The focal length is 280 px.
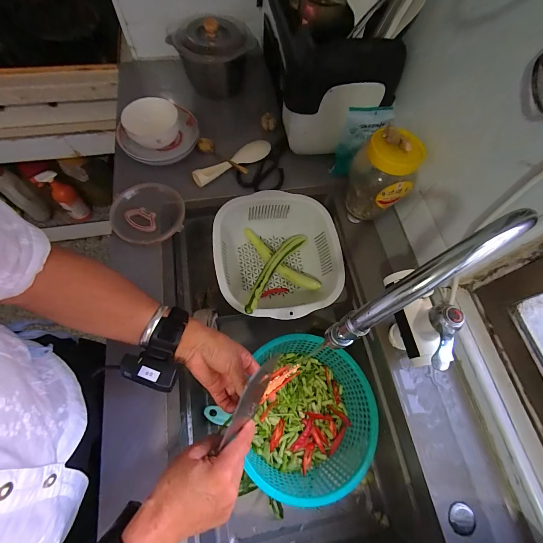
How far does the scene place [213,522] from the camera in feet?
1.023

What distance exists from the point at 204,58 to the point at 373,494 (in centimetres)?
100.0

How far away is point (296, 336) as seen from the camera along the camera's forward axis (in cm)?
58.5

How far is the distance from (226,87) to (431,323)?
2.285ft

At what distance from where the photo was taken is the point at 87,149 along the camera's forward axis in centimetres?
95.6

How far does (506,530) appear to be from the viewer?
0.407 m

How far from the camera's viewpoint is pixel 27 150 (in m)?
0.920

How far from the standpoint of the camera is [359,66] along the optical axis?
1.689 feet

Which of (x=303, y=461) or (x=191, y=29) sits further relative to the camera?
(x=191, y=29)

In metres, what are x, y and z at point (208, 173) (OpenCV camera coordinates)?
(-0.134, -0.210, 0.604)

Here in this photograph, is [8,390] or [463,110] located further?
[463,110]

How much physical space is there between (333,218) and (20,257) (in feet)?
1.821

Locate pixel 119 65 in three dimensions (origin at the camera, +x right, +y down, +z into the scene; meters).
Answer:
(-0.419, -0.568, 0.778)

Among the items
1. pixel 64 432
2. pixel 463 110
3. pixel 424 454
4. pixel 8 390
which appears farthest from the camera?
pixel 463 110

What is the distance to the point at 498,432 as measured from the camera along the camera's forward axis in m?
0.441

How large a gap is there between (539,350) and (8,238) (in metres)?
0.676

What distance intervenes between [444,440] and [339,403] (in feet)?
0.698

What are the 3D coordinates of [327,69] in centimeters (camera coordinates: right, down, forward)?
(10.5, -37.8, 52.9)

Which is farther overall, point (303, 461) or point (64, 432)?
point (303, 461)

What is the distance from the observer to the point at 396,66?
51.0 cm

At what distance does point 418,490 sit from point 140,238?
0.682 m

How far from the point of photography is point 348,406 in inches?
24.20

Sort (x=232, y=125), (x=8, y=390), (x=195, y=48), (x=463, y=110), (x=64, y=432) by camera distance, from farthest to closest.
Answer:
1. (x=232, y=125)
2. (x=195, y=48)
3. (x=463, y=110)
4. (x=64, y=432)
5. (x=8, y=390)
